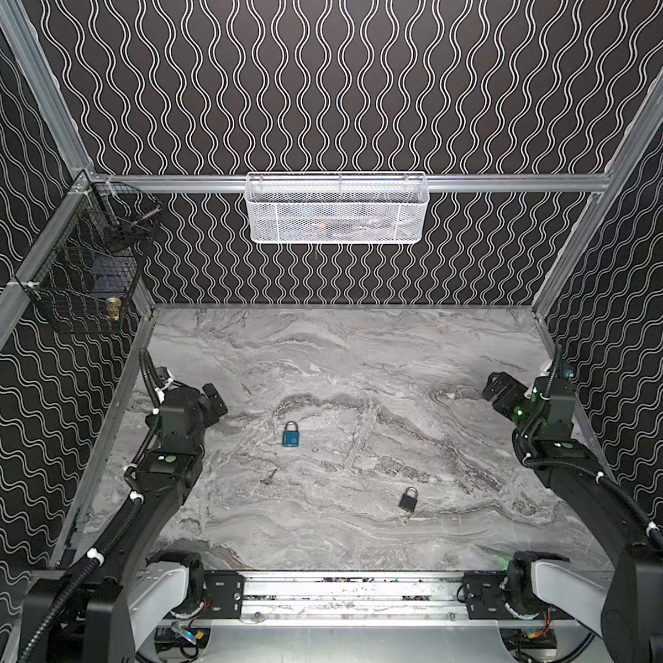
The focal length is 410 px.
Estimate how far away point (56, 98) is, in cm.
80.3
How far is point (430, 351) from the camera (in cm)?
111.9
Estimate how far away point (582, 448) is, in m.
0.629
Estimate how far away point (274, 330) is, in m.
1.173
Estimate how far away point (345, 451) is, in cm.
94.3
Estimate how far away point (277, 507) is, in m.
0.862
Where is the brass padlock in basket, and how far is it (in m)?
(113, 303), 0.825 m
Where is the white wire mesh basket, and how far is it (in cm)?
(388, 212), 95.9 cm
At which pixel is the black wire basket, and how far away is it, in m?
(98, 246), 1.012 m
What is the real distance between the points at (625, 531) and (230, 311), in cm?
102.0
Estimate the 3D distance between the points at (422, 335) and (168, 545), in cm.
80.2
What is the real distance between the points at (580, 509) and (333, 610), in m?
0.461
